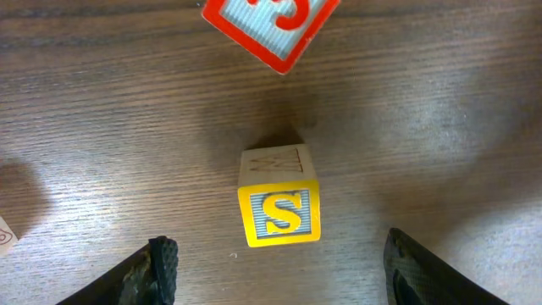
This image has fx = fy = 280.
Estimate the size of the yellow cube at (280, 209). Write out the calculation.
Real span ≈ 4.1 cm
Edges: (274, 147), (284, 243)
Apparent span = √((284 − 274)² + (243 − 147)²) = 97 px
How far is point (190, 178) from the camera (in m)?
0.134
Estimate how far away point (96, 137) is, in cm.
12.3
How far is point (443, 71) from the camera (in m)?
0.115
